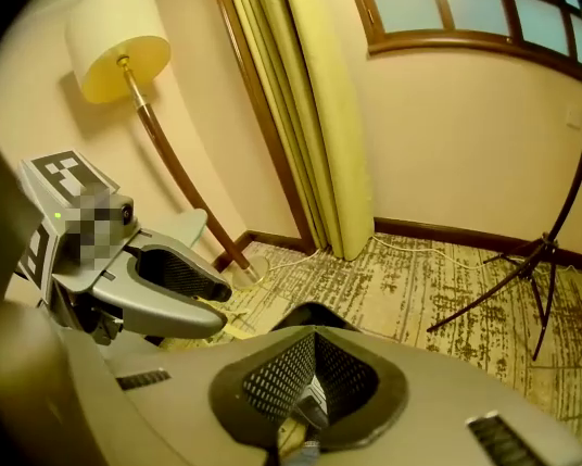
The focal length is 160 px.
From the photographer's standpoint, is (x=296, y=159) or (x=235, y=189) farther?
(x=235, y=189)

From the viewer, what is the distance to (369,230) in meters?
0.85

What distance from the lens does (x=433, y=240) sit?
2.343ft

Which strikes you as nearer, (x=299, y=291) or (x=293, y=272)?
(x=299, y=291)

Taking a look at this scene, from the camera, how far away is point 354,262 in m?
0.83

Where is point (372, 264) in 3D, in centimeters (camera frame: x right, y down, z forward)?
(42.2, 16.2, 76.9)

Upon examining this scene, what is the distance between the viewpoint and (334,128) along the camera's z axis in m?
0.48

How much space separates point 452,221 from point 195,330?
103.3 centimetres

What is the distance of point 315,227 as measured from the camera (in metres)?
0.92

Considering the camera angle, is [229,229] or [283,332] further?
[229,229]

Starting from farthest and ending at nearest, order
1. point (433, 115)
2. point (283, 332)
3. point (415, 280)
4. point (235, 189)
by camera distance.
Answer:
point (235, 189), point (415, 280), point (433, 115), point (283, 332)

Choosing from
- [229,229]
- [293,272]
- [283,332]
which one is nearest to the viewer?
[283,332]

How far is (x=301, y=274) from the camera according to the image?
903 millimetres

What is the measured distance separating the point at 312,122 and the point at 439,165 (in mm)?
575

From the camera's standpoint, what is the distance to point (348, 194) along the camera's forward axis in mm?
624

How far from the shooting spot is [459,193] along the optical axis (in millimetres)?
516

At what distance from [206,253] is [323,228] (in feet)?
2.65

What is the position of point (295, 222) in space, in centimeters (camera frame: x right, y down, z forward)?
(2.5, -5.8, 87.7)

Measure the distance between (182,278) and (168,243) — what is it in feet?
0.13

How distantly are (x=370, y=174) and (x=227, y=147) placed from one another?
77.9cm

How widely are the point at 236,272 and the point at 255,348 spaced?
1.09 meters

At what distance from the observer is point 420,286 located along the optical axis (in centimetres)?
57.6

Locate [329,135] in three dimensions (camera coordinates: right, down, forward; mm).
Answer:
(120, -327, 492)
